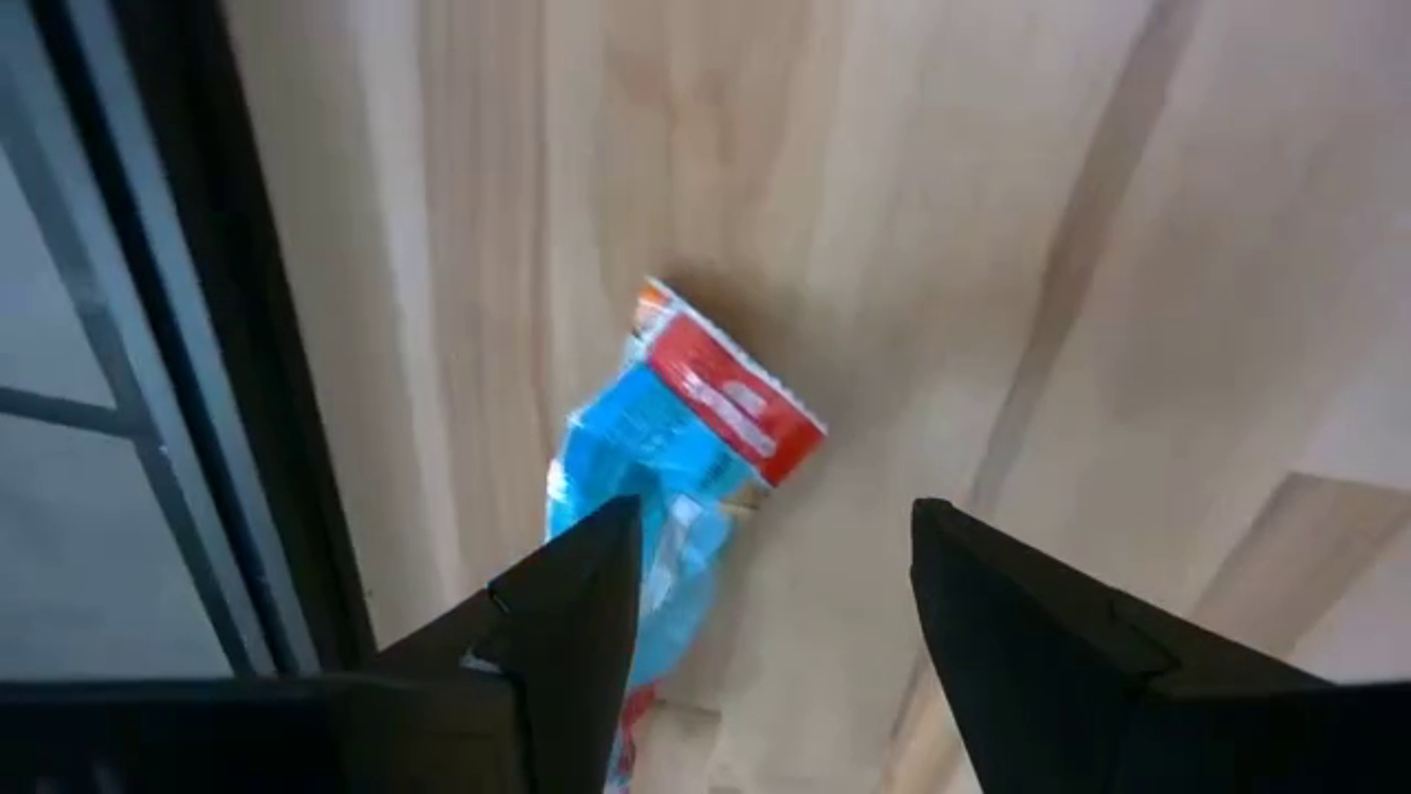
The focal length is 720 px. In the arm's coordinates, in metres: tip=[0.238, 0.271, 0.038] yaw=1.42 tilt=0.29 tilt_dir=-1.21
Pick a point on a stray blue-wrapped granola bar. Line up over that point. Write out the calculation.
Stray blue-wrapped granola bar: at (671, 451)
Going straight down, the gripper lands at: (784, 508)
Gap right in the picture ≈ -0.019 m
Gap up in the picture ≈ 0.007 m
Picture right, in the arm's axes = (cos(yaw), sin(yaw)) = (cos(1.42), sin(1.42)) = (0.150, 0.989)
Picture up, in the arm's axes = (-sin(yaw), cos(yaw)) = (-0.989, 0.150)
Move = gap right × picture right + gap up × picture up = -0.019 × (0.150, 0.989) + 0.007 × (-0.989, 0.150) = (-0.010, -0.018) m
New position = tip + move = (0.238, 0.271) + (-0.010, -0.018) = (0.228, 0.253) m
Length of the move = √((-0.010)² + (-0.018)²) = 0.021 m
Lined up to begin with (within 0.02 m)? 0.021 ≥ 0.02, so no
